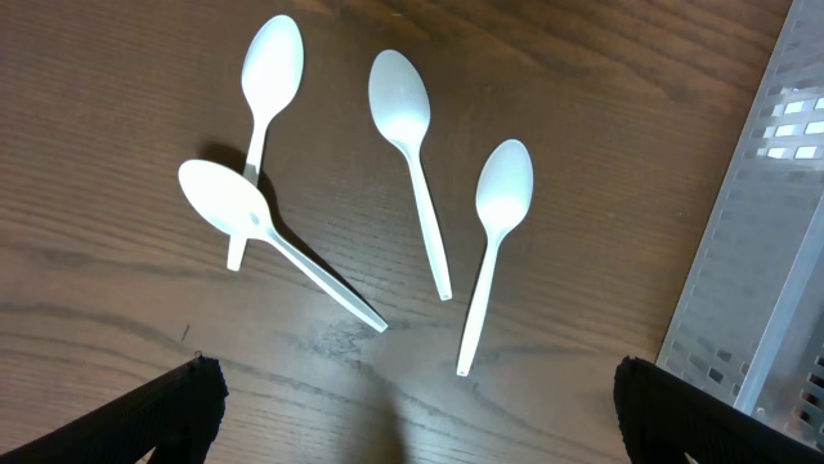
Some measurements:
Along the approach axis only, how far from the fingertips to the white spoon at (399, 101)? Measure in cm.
~20.5 cm
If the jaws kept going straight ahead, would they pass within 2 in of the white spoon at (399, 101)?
yes
